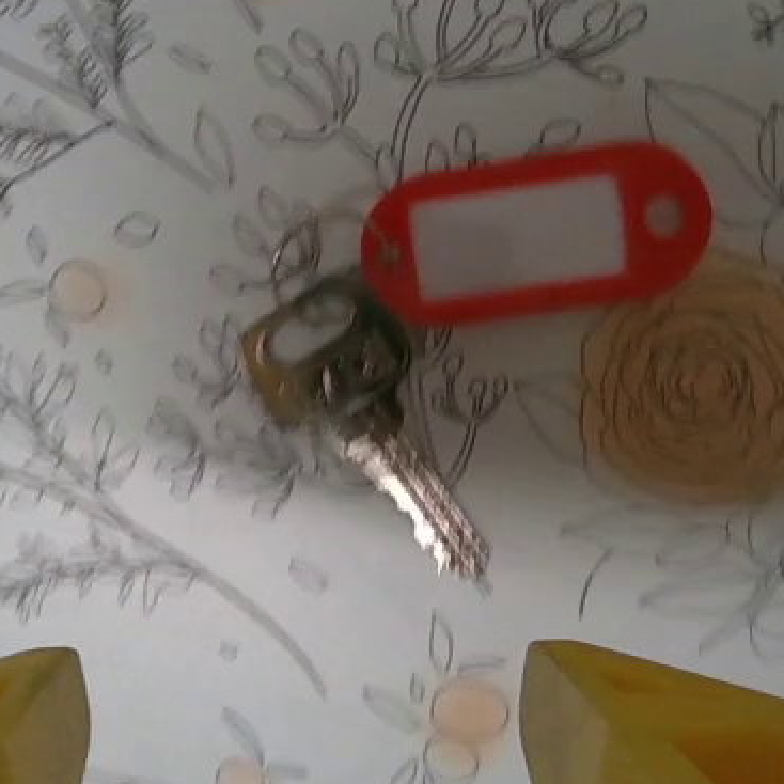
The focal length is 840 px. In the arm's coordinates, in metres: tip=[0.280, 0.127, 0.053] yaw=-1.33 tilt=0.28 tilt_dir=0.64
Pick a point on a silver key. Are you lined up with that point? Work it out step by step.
Silver key: pixel (338, 387)
Spot straight below the gripper: (330, 538)
Gap right in the image ≈ 0.002 m
Gap up in the image ≈ 0.025 m
Image right, in the arm's axes = (cos(yaw), sin(yaw)) = (cos(-1.33), sin(-1.33)) = (0.238, -0.971)
Image up, in the arm's axes = (-sin(yaw), cos(yaw)) = (0.971, 0.238)
Move = gap right × image right + gap up × image up = 0.002 × (0.238, -0.971) + 0.025 × (0.971, 0.238) = (0.025, 0.004) m
Target = tip + move = (0.280, 0.127) + (0.025, 0.004) = (0.305, 0.131) m
Distance to move = √(0.025² + 0.004²) = 0.025 m
Lined up (within 0.02 m)? 0.025 ≥ 0.02, so no
